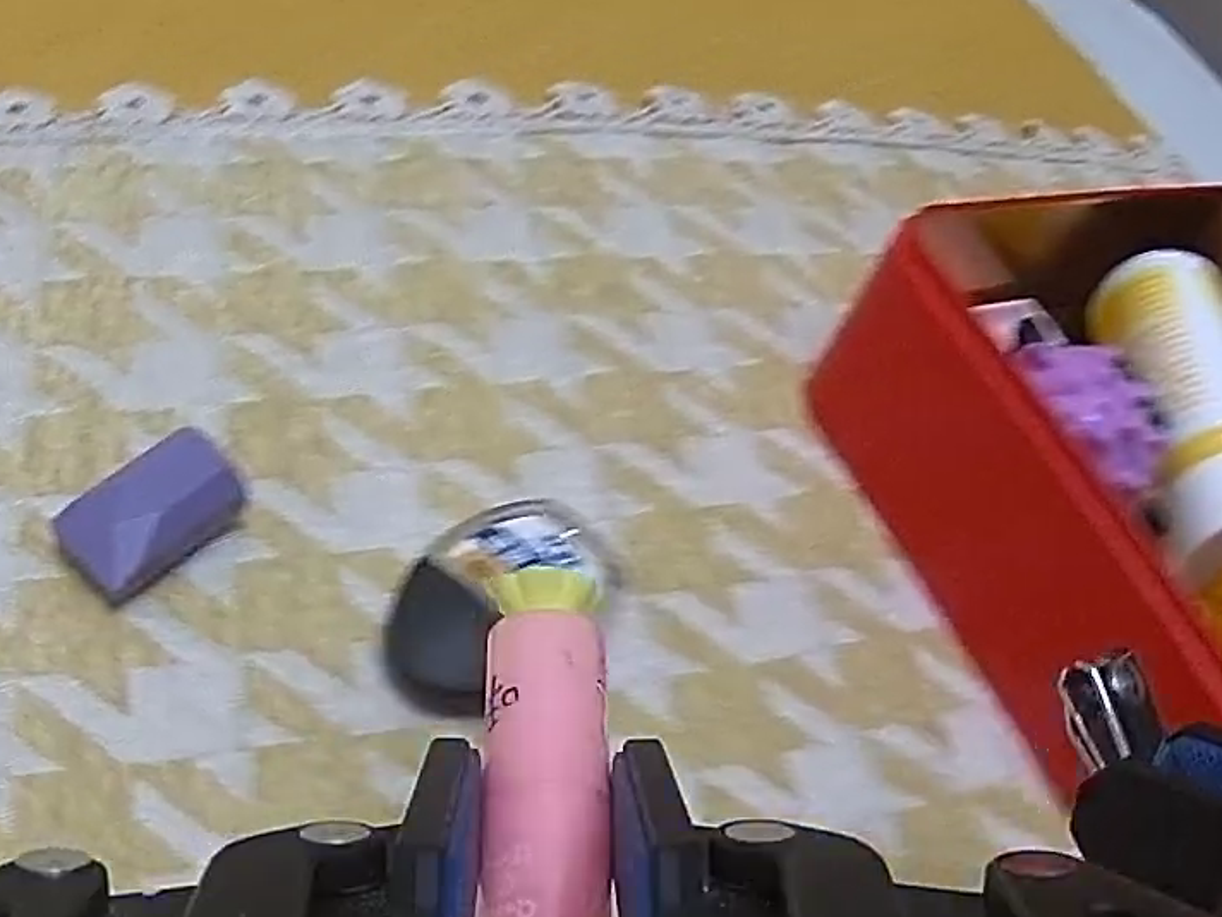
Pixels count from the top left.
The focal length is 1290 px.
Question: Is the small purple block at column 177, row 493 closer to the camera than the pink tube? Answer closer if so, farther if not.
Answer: Farther

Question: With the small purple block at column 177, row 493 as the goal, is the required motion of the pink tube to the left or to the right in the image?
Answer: Left

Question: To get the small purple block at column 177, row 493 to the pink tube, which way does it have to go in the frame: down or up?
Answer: Down

